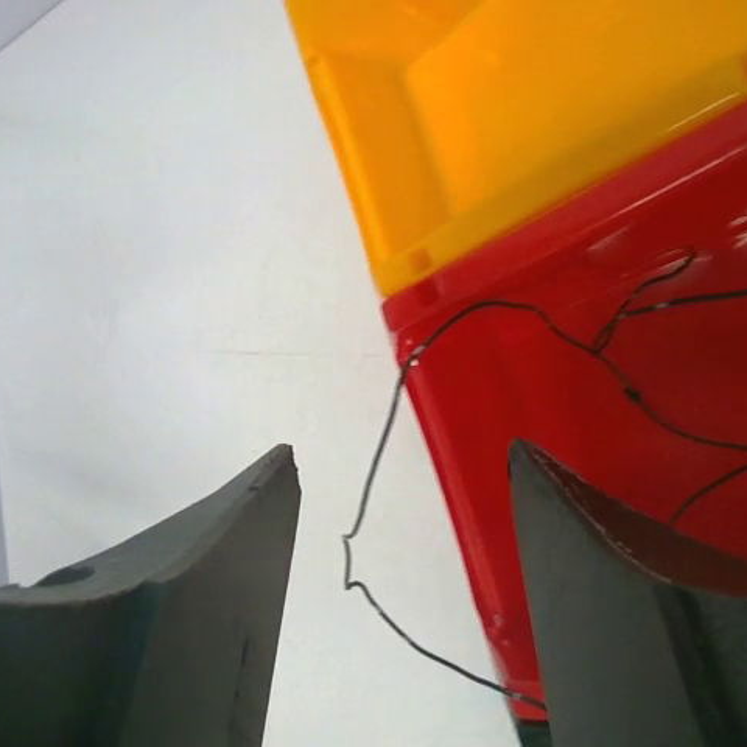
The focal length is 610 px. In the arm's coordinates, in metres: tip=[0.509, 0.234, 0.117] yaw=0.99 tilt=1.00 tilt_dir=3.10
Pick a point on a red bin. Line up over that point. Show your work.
Red bin: at (719, 389)
Where the gripper would land: (572, 413)
Gap right in the picture ~ 0.050 m
Gap up in the picture ~ 0.011 m
Picture right, in the arm's axes = (cos(yaw), sin(yaw)) = (cos(0.99), sin(0.99)) = (0.549, 0.836)
Picture up, in the arm's axes = (-sin(yaw), cos(yaw)) = (-0.836, 0.549)
Move = gap right * picture right + gap up * picture up = 0.050 * (0.549, 0.836) + 0.011 * (-0.836, 0.549) = (0.018, 0.048) m
New position = tip + move = (0.509, 0.234) + (0.018, 0.048) = (0.527, 0.282) m
Length of the move = sqrt(0.018**2 + 0.048**2) = 0.051 m
Lined up before moving (within 0.02 m)? 0.051 >= 0.02, so no
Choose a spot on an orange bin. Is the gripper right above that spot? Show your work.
Orange bin: at (533, 109)
Where the gripper would land: (572, 413)
Gap right in the picture ~ -0.015 m
Gap up in the picture ~ 0.112 m
Picture right, in the arm's axes = (cos(yaw), sin(yaw)) = (cos(0.99), sin(0.99)) = (0.549, 0.836)
Picture up, in the arm's axes = (-sin(yaw), cos(yaw)) = (-0.836, 0.549)
Move = gap right * picture right + gap up * picture up = -0.015 * (0.549, 0.836) + 0.112 * (-0.836, 0.549) = (-0.102, 0.049) m
New position = tip + move = (0.509, 0.234) + (-0.102, 0.049) = (0.407, 0.283) m
Length of the move = sqrt((-0.102)**2 + 0.049**2) = 0.113 m
Lined up (within 0.02 m)? 0.113 >= 0.02, so no
